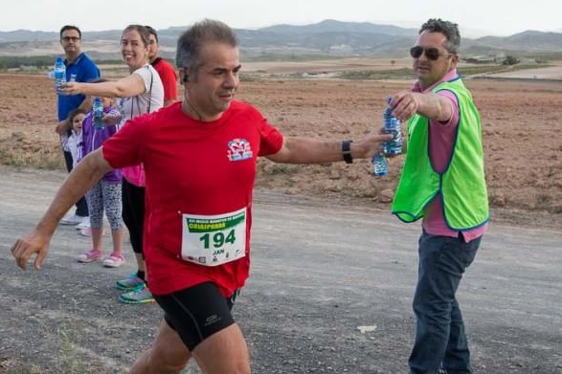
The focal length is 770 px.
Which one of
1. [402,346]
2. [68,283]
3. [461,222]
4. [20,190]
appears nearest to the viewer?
[461,222]

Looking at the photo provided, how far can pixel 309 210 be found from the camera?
36.5 ft

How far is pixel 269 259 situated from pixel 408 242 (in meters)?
1.92

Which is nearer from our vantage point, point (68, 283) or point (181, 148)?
point (181, 148)

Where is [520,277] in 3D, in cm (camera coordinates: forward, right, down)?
(764, 232, 88)

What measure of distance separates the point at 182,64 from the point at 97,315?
3.27m

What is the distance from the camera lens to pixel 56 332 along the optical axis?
5711 mm

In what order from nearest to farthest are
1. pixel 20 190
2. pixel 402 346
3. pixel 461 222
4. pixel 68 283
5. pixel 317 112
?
pixel 461 222 → pixel 402 346 → pixel 68 283 → pixel 20 190 → pixel 317 112

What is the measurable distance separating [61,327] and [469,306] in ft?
10.9

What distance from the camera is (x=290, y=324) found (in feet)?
19.6

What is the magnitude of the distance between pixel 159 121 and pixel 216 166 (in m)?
0.33

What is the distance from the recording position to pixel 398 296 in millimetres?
6796

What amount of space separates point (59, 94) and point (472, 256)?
465 cm

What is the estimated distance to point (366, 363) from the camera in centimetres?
525

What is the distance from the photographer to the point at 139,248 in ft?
21.1

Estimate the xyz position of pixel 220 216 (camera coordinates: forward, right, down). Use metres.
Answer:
(3.38, -0.26, 0.13)

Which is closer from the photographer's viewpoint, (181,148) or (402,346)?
(181,148)

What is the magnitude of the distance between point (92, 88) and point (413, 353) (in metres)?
3.15

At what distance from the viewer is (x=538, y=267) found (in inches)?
319

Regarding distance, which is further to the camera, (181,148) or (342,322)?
(342,322)

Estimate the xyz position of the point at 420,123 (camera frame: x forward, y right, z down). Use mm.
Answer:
(4245, 762, -346)

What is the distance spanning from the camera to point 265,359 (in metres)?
5.30

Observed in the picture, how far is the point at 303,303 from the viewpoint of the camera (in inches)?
256
